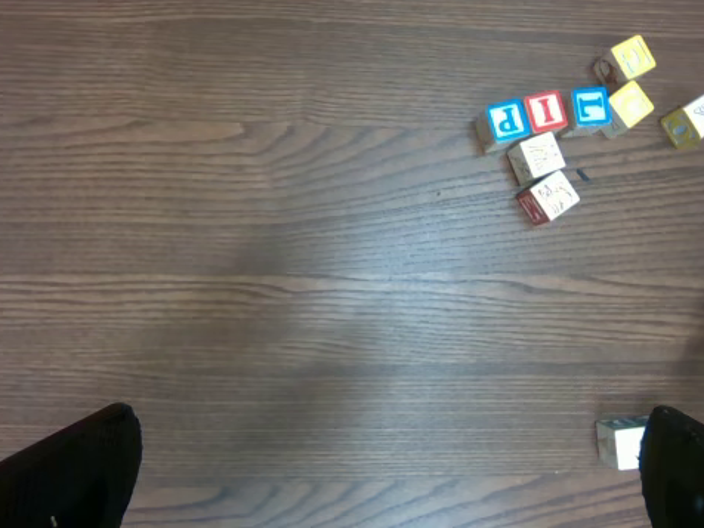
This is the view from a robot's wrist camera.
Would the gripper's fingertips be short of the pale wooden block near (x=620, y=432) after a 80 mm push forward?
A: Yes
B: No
A
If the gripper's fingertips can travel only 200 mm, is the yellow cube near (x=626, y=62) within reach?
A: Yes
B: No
B
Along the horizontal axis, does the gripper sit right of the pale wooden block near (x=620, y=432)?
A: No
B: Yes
A
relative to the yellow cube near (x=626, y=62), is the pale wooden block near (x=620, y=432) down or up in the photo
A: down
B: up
A
